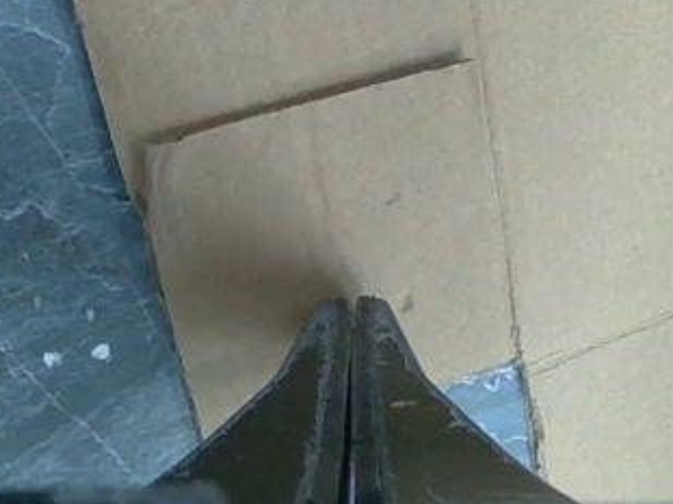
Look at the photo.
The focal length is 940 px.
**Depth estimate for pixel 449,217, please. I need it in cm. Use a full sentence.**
Measured from the camera, pixel 449,217 is 16 cm away.

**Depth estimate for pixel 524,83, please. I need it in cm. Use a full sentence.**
Measured from the camera, pixel 524,83 is 15 cm away.

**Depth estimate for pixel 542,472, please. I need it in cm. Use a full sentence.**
Measured from the camera, pixel 542,472 is 18 cm away.

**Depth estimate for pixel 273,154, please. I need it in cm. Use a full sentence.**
Measured from the camera, pixel 273,154 is 14 cm away.

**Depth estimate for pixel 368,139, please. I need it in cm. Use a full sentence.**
Measured from the camera, pixel 368,139 is 15 cm away.

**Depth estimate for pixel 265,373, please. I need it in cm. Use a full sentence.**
Measured from the camera, pixel 265,373 is 15 cm away.

